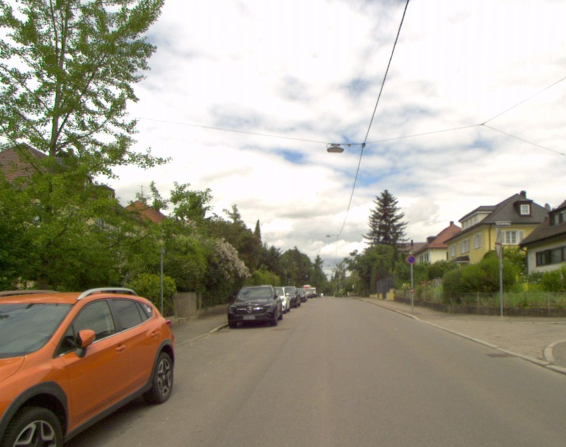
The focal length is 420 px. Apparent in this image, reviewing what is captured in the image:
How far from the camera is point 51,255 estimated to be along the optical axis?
9.39 metres

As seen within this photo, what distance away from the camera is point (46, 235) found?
8.50 metres

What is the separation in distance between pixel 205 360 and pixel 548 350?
8.38 meters

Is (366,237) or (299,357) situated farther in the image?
(366,237)

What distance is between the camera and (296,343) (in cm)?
1159

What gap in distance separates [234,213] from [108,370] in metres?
55.8

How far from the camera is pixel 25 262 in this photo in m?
9.06

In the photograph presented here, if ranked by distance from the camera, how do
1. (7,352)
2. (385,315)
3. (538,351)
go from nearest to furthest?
(7,352)
(538,351)
(385,315)

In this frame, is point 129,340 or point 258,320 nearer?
point 129,340

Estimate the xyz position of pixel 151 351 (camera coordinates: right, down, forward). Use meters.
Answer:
(-1.70, 1.68, 5.44)

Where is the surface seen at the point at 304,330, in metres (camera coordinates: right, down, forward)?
(0.84, 3.92, 14.88)

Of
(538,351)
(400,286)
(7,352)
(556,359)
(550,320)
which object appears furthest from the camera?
(400,286)

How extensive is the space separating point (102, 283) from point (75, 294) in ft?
7.21

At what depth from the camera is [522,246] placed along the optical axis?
105 feet

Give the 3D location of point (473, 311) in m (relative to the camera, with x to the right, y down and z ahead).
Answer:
(8.65, 3.94, 17.67)

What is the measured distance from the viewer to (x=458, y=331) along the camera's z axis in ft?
47.6

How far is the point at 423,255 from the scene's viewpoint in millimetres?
66997

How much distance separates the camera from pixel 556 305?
52.3 ft

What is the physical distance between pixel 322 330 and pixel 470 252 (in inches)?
1343

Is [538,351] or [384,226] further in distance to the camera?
[384,226]

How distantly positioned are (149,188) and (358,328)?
9.16 meters

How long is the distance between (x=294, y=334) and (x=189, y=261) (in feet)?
23.3

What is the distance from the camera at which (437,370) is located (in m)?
7.93
